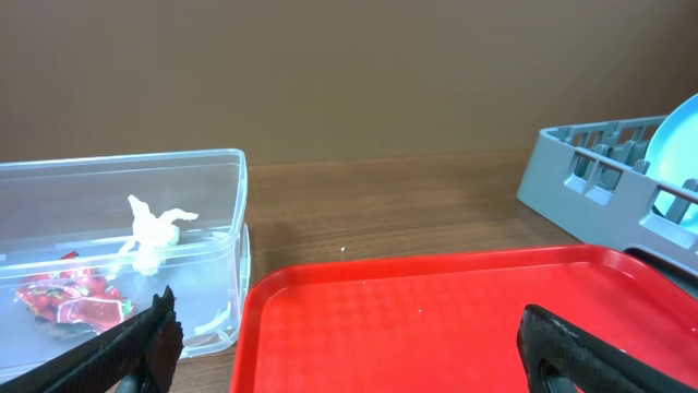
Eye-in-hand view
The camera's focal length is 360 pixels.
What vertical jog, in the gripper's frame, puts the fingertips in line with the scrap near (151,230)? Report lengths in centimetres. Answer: It's 12.7 centimetres down.
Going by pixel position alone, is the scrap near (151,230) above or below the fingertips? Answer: In the camera image, the scrap near (151,230) is above the fingertips.
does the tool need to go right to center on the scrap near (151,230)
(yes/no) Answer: No
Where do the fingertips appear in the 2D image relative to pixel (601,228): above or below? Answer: In the 2D image, the fingertips are below pixel (601,228).
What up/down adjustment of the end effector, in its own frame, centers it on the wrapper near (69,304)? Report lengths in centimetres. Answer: Shift 10.0 centimetres down.
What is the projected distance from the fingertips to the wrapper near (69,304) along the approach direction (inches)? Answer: Close to 4.5 inches.
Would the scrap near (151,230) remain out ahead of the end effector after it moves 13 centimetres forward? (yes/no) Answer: Yes
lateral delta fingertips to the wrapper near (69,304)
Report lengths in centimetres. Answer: About 19.4 centimetres to the left.
